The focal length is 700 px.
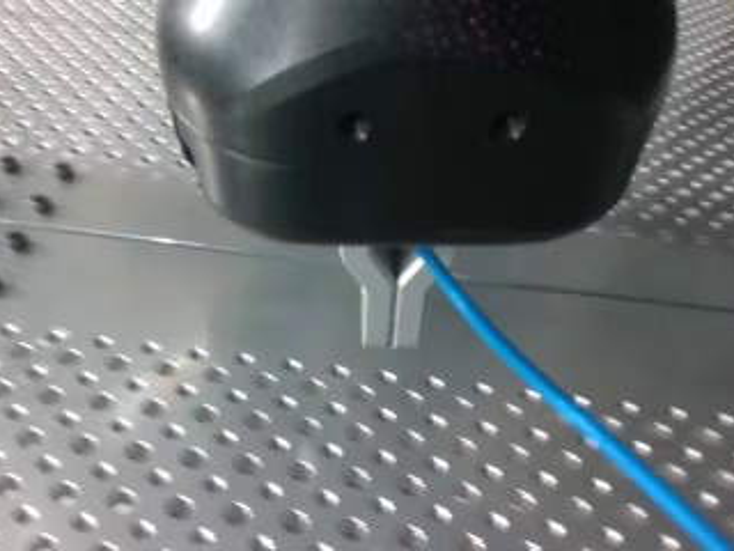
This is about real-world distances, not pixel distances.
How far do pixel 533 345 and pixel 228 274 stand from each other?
0.475 ft

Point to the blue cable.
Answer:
(544,386)

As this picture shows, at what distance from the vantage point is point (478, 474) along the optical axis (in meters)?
0.26

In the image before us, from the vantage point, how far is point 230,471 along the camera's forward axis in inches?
9.84

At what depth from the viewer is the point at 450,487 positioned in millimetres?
255

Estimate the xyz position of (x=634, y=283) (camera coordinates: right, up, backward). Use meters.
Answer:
(0.133, -0.004, -0.354)

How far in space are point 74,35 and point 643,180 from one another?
0.40 m

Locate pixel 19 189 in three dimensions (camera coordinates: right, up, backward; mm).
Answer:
(-182, 45, -362)

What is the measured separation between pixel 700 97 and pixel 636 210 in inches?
6.91

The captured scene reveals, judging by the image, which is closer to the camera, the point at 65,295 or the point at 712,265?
the point at 65,295

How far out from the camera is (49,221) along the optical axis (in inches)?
13.55

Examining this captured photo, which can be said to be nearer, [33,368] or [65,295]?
[33,368]

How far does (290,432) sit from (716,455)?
16.8 cm

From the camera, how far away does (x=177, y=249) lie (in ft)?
1.11

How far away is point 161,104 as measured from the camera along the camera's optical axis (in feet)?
1.45

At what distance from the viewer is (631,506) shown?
0.26m

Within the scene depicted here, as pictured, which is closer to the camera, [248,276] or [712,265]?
[248,276]

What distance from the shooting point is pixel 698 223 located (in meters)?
0.40
